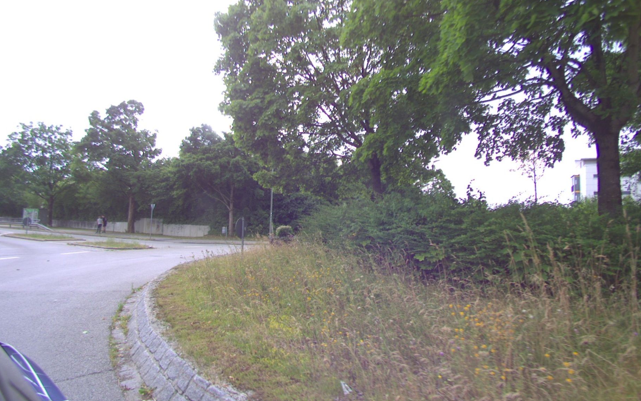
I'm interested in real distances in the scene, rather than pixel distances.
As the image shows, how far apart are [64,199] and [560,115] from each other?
53567 mm

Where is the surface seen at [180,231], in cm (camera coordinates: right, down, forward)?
(-1401, 303, 3438)

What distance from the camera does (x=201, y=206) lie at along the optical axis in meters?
31.5

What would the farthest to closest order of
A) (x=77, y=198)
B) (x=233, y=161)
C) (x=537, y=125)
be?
(x=77, y=198) → (x=233, y=161) → (x=537, y=125)

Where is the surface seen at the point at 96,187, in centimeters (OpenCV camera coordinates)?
(-2554, -140, 3896)

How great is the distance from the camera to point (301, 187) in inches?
572

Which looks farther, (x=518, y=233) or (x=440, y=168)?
(x=440, y=168)

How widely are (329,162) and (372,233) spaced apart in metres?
9.13

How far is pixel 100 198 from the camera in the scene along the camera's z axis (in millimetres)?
39451

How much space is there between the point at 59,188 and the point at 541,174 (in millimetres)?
60184

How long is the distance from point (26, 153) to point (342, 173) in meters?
45.5

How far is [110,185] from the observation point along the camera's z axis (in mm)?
36405

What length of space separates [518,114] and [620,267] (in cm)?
544

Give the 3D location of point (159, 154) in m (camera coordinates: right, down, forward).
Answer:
(-18.50, -5.11, 39.41)

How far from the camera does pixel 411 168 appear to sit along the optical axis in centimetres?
1378

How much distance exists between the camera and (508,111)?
321 inches

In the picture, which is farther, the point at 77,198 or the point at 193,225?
the point at 77,198

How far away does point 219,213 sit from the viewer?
102ft

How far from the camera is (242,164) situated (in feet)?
88.6

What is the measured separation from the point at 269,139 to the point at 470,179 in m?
4.90

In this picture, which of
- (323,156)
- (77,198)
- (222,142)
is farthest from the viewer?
(77,198)

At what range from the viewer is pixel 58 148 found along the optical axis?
142ft

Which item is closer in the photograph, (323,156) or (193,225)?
(323,156)
